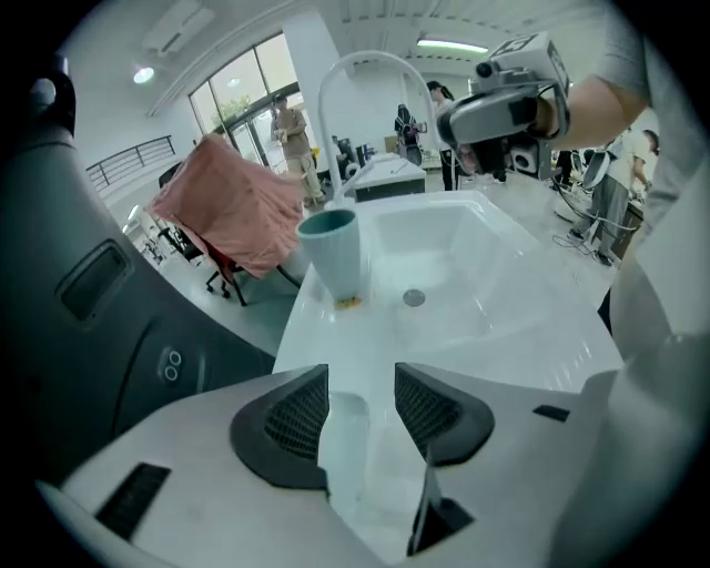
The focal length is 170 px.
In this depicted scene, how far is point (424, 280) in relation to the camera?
0.462 m

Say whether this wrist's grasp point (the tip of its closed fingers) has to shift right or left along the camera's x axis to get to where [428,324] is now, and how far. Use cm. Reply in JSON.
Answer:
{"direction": "right", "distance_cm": 16.1}

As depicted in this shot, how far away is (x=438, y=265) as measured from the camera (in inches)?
18.78

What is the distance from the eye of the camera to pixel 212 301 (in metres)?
1.328

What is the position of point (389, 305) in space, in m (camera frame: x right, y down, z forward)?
(0.082, 0.062, 0.439)

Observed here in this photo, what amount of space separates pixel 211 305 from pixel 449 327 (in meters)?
1.875

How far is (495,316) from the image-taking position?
0.329 meters

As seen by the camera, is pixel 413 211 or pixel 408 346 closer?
pixel 408 346

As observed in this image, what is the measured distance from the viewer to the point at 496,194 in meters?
2.272

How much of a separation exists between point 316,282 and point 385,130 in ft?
16.553

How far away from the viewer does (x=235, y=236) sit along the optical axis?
2.110ft

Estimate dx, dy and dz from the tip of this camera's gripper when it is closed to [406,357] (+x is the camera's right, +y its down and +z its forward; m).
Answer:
(0.097, 0.115, 0.237)

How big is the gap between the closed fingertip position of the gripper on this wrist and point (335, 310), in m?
0.166

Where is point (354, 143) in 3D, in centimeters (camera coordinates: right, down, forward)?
(-12.2, -364.0, 366.1)

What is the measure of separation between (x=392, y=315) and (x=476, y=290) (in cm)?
23.7

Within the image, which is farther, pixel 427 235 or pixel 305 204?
pixel 305 204

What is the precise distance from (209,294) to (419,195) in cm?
203.5

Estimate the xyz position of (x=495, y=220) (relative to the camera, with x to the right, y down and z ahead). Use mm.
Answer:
(342, -156, 339)

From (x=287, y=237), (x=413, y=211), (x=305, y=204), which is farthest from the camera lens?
(x=305, y=204)

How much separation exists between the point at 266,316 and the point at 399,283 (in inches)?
37.95

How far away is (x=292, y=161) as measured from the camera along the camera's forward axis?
76.53 inches

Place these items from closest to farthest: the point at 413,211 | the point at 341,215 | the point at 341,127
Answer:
the point at 341,215 < the point at 413,211 < the point at 341,127

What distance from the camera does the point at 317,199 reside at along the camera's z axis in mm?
2439

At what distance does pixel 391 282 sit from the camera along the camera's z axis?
482mm

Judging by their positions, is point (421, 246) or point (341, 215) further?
point (421, 246)

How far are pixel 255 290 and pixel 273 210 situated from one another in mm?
802

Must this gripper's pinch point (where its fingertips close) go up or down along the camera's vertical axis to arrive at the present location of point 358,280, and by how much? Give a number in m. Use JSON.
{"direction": "up", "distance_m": 0.057}
